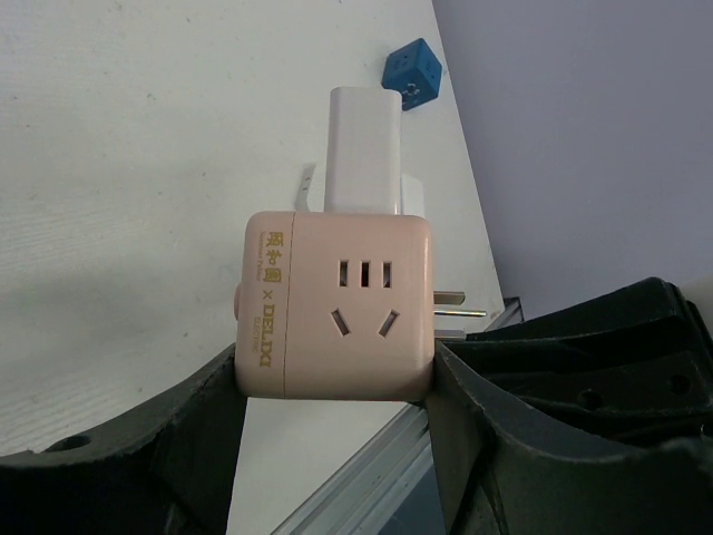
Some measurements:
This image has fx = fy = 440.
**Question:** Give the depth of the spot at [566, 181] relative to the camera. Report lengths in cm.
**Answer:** 76.4

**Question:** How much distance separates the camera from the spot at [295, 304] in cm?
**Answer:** 12.3

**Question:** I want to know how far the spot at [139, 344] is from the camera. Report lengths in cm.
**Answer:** 30.6

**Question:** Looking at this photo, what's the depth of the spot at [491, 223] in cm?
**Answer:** 86.0

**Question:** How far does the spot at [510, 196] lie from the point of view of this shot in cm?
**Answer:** 82.6

